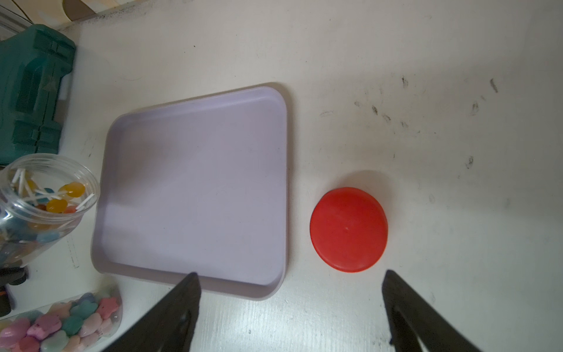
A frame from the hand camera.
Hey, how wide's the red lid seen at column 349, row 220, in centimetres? It's about 6.4 centimetres across.
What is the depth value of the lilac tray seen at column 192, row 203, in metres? Around 0.258 metres.
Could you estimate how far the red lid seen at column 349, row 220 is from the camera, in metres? 0.170 metres or so.
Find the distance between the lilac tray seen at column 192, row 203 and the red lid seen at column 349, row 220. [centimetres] Around 19.7 centimetres, point to point.
